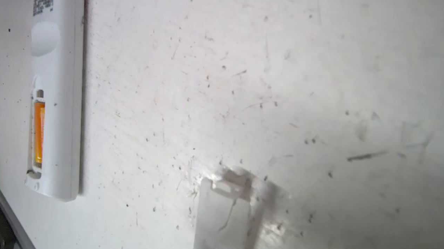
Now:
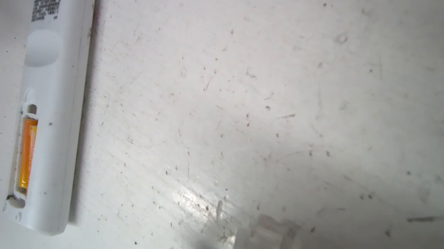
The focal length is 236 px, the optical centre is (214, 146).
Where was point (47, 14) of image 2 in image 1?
[45, 8]
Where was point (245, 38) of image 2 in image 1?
[202, 4]
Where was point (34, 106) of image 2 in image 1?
[41, 91]
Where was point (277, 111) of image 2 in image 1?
[232, 69]
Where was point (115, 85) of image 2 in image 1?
[104, 65]
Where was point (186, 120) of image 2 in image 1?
[158, 88]
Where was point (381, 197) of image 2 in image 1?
[324, 140]
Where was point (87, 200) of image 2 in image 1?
[89, 171]
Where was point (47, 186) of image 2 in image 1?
[53, 158]
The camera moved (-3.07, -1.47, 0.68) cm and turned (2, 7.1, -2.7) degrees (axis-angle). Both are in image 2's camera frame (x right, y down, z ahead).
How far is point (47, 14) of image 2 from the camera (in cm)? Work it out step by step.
Match in image 1: (45, 8)
Lens distortion: small, but non-square pixels can throw off triangulation
Depth ≈ 14.3 cm
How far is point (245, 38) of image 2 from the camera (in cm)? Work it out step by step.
Match in image 1: (202, 4)
Lens distortion: small, but non-square pixels can throw off triangulation
Depth ≈ 10.5 cm
